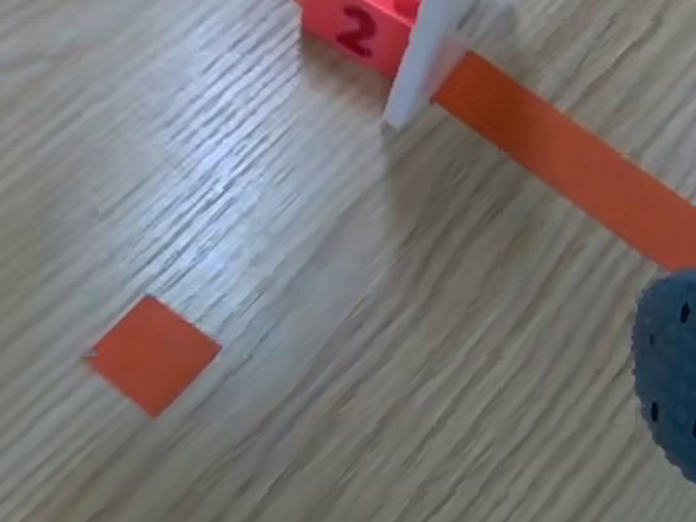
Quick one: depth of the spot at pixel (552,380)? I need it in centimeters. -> 17.1 centimeters
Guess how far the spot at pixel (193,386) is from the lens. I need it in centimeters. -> 15.8 centimeters
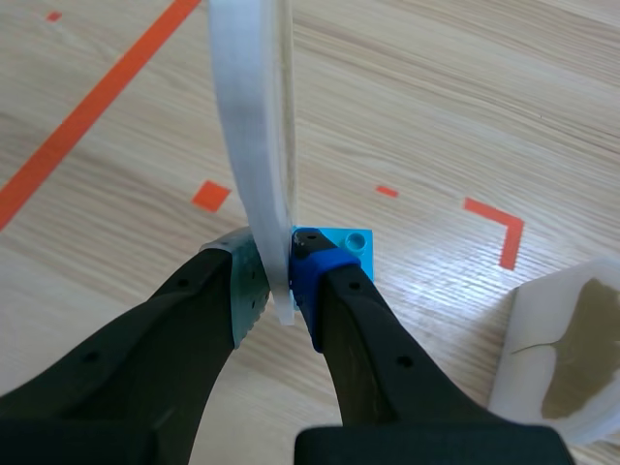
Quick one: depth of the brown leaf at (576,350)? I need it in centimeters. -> 17.5 centimeters
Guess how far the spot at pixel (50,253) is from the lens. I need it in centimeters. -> 23.0 centimeters
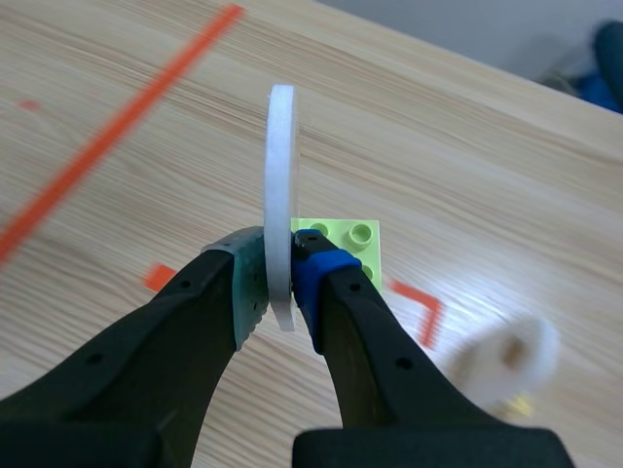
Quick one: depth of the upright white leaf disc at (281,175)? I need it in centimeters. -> 9.5 centimeters
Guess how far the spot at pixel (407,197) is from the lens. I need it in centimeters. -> 34.1 centimeters
